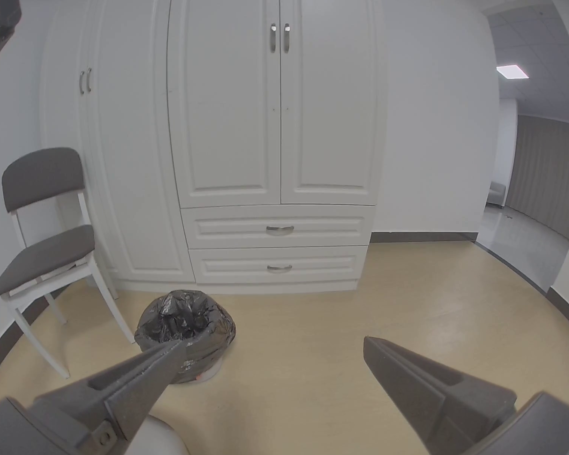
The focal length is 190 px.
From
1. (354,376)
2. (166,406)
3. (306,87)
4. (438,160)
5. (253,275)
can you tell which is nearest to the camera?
(166,406)

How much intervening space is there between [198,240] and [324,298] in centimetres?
64.1

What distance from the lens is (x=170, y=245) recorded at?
0.759m

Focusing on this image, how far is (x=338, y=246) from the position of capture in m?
0.826

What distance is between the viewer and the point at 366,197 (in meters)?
0.754

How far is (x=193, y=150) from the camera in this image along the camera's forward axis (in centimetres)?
63.3

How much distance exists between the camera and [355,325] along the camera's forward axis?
28.68 inches

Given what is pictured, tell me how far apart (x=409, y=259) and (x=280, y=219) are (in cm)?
105.7

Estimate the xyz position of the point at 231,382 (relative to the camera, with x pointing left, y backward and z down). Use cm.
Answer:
(16.5, -48.9, 49.1)

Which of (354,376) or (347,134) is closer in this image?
(354,376)

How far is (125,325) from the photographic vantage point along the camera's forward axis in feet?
1.746

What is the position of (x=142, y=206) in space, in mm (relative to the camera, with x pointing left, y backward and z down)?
(586, -685, -98)

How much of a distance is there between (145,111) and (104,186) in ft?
1.216

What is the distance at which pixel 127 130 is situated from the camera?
566mm

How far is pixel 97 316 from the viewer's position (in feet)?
2.072

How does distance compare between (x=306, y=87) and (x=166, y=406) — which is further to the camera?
(x=306, y=87)

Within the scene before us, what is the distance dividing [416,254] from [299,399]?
131.9 cm

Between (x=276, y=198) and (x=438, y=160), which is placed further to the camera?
(x=438, y=160)

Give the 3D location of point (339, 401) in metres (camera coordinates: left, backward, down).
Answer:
(-0.176, -0.439, 0.515)

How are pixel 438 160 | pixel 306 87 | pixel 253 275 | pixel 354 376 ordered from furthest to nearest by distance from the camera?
pixel 438 160
pixel 253 275
pixel 306 87
pixel 354 376

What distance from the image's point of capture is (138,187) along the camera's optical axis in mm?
654

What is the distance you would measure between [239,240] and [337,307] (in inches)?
21.10

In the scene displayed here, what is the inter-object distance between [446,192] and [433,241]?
0.450 m
